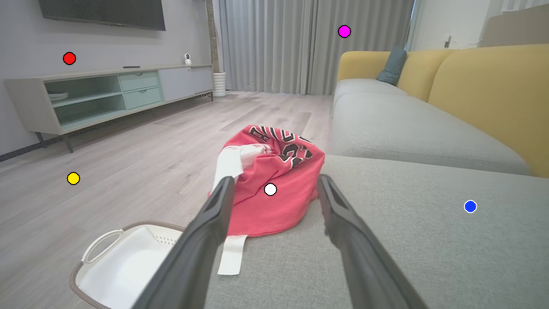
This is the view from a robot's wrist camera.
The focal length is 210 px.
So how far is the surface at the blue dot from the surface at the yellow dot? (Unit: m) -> 1.66 m
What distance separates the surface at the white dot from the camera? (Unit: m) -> 0.31 m
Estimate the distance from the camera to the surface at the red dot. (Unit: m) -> 1.60 m
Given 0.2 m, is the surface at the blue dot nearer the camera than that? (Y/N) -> N
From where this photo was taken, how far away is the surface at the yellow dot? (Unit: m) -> 1.13 m
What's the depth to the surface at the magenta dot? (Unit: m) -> 3.22 m
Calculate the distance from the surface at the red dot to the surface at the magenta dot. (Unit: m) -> 3.42 m
